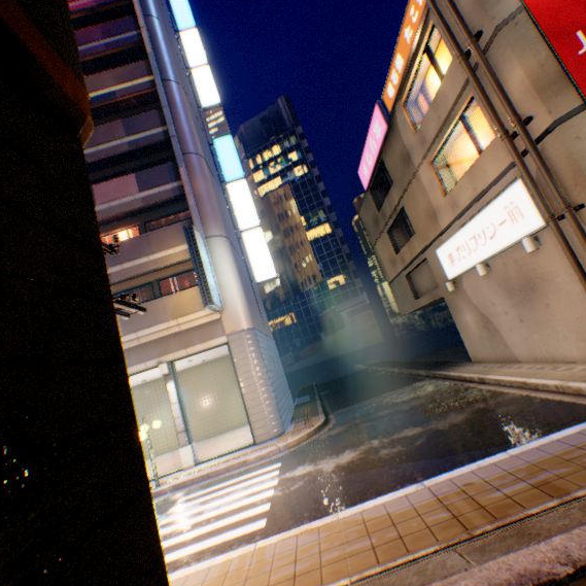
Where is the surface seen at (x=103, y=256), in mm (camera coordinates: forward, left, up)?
(2428, 1382, 267)

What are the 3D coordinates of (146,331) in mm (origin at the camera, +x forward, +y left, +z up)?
(14061, 6144, -1578)

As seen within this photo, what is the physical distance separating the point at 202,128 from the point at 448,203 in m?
16.0

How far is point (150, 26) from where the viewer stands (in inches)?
691

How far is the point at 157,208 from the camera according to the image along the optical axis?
1665 centimetres

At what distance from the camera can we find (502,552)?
311 centimetres

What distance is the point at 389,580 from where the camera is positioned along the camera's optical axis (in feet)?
11.1

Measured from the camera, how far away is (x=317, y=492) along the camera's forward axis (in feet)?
23.2

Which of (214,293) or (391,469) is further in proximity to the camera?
(214,293)

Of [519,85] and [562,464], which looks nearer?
[562,464]

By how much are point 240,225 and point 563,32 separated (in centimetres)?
1619

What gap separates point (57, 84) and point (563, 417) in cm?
908

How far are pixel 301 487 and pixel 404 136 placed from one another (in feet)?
46.6

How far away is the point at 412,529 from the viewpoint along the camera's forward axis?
14.1 feet

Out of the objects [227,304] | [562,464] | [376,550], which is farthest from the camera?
[227,304]

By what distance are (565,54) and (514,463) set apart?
8.80 m

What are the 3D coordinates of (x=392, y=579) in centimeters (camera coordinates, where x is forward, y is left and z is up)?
(340, -101, -287)

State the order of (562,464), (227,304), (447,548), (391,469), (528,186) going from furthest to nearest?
(227,304), (528,186), (391,469), (562,464), (447,548)

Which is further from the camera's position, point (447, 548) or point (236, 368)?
point (236, 368)

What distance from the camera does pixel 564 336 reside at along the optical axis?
937cm

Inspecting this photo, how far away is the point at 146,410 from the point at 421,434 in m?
17.9

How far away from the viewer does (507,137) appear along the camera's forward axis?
28.2 feet

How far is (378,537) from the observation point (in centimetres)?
440
